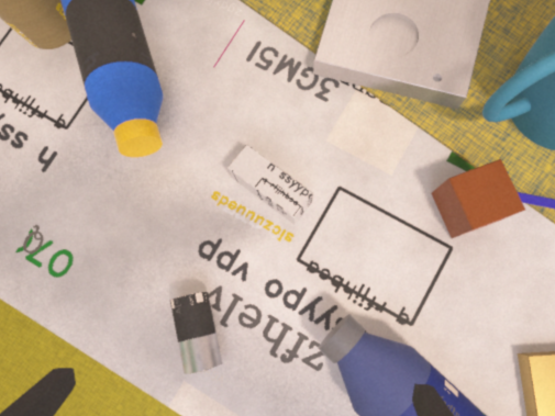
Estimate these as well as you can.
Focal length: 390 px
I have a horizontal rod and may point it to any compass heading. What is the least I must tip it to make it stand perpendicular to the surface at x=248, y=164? ~90 degrees
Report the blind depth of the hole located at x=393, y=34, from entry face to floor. ~4 mm
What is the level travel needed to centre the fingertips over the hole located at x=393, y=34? ~234 mm
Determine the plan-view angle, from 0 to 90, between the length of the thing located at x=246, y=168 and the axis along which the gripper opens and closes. ~35 degrees
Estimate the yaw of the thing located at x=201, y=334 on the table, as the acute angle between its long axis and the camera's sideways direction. ~77 degrees
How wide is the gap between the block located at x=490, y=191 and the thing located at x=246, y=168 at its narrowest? ~87 mm
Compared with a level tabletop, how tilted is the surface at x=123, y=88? ~31 degrees
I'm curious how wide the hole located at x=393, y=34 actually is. ~36 mm
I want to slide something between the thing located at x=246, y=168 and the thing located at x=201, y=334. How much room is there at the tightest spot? ~76 mm
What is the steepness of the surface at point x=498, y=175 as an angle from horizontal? ~0 degrees
